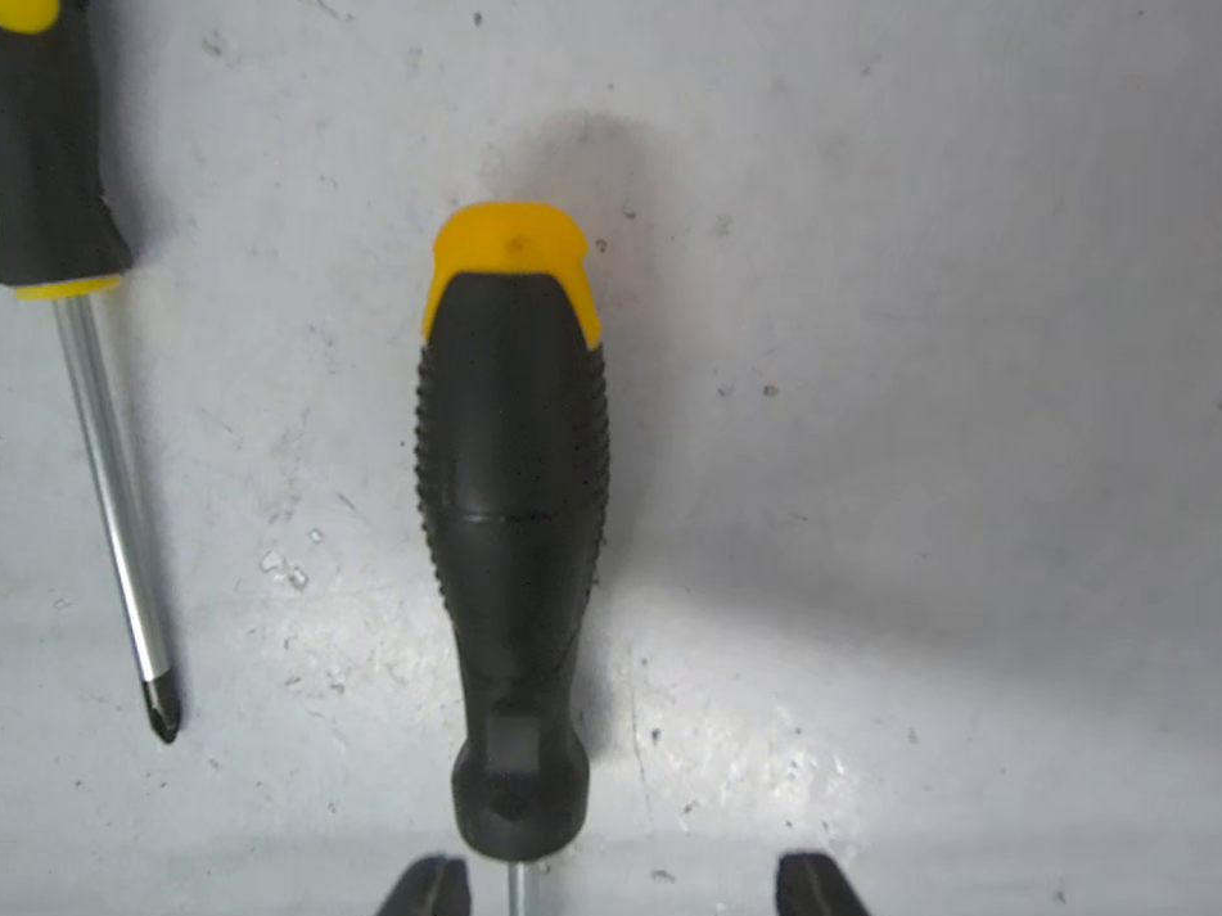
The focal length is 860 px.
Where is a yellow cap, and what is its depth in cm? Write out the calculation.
Location: (517, 243)
Edges: (435, 268), (587, 277)
Size in the image = √((587 - 435)² + (277 - 268)²) = 152 px
Real size ≈ 1.9 cm
Distance from the camera = focal length × real size / size in the image = 860 × 1.9 / 152 = 10.8 cm
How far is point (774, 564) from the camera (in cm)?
12.8
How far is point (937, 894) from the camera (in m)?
0.132
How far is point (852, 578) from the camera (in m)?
0.126
